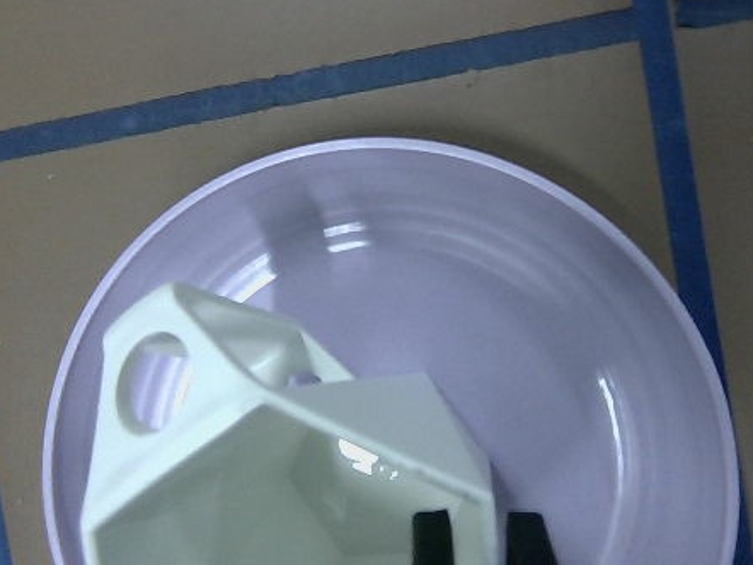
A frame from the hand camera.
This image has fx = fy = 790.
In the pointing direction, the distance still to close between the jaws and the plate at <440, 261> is 7.8 cm.
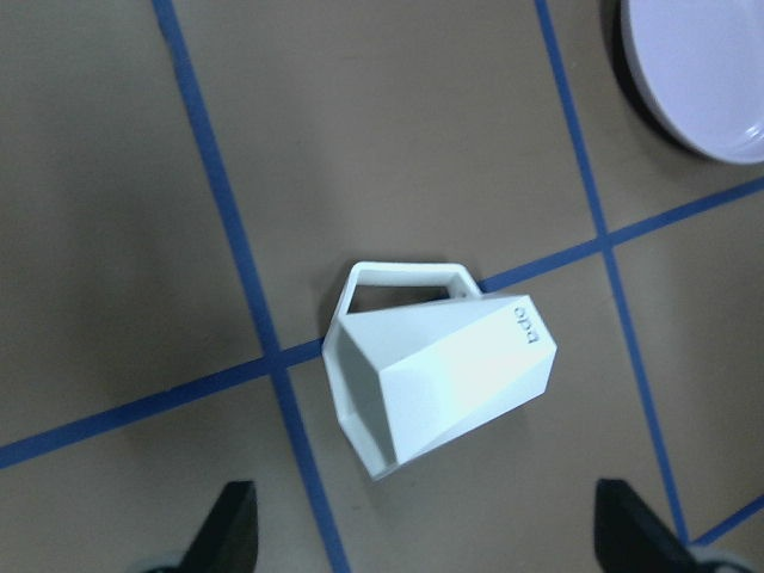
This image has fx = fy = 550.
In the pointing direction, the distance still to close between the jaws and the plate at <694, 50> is 27.4 cm.
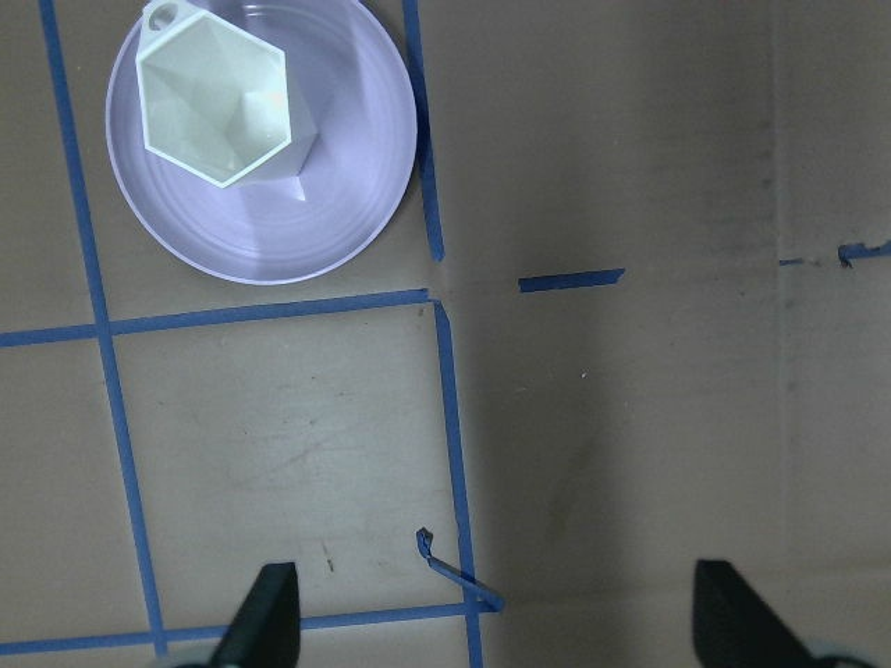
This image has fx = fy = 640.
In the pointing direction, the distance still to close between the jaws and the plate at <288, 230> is 28.9 cm.
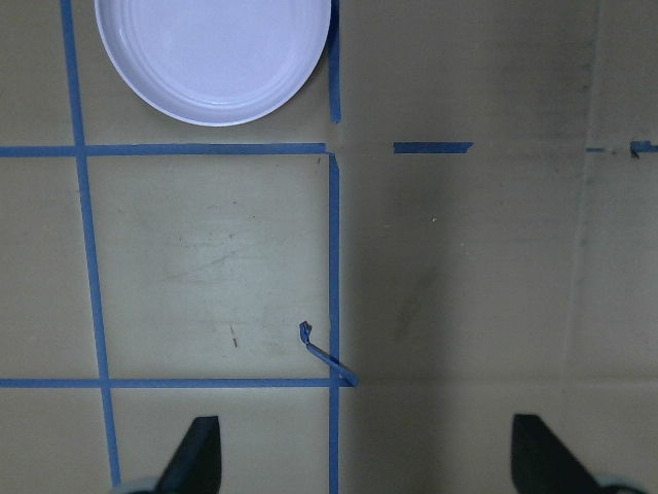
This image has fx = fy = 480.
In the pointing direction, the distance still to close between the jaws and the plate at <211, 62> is 28.6 cm.
